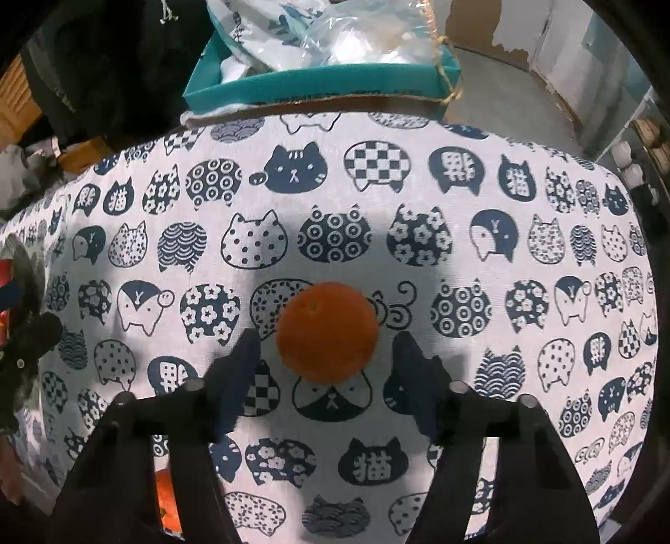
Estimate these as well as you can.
Question: The orange at pixel (326, 327) — how wide is it in reality, in inches?
Answer: 1.7 inches

Question: Roughly how far is the teal box at pixel (205, 93) from the orange at pixel (326, 327) in the actual scene, in inches?
Answer: 11.9 inches

Question: The orange at pixel (326, 327) or the teal box: which one is nearer the camera?
Answer: the orange

